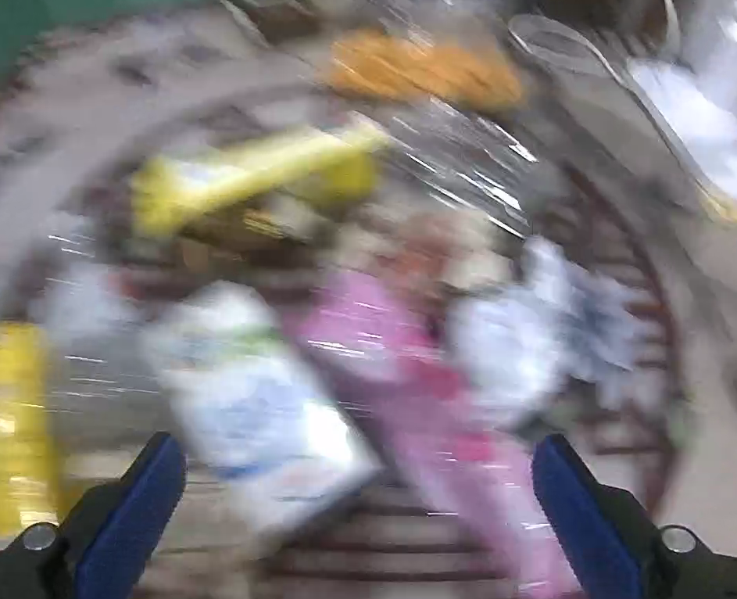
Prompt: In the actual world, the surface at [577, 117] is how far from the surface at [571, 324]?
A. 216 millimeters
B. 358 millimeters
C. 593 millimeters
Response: A

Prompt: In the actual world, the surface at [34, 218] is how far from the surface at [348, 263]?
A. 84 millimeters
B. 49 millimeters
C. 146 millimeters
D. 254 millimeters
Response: D

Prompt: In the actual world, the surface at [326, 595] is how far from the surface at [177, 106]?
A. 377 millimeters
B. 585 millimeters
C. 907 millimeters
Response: A

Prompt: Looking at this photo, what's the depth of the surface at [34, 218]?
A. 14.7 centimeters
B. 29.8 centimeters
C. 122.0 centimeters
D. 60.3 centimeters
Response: B

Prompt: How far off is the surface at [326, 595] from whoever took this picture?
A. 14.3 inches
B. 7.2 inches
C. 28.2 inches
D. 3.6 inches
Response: B

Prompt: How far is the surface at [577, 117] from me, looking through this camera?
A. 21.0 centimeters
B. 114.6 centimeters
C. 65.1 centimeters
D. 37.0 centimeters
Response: D

